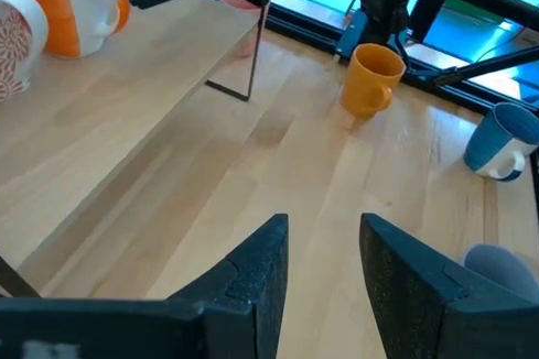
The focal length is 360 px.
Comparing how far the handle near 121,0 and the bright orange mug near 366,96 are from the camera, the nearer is the handle.
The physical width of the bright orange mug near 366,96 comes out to 8.1 centimetres.
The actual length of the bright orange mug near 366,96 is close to 12.7 centimetres.
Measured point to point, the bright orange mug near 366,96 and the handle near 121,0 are 39.1 centimetres apart.
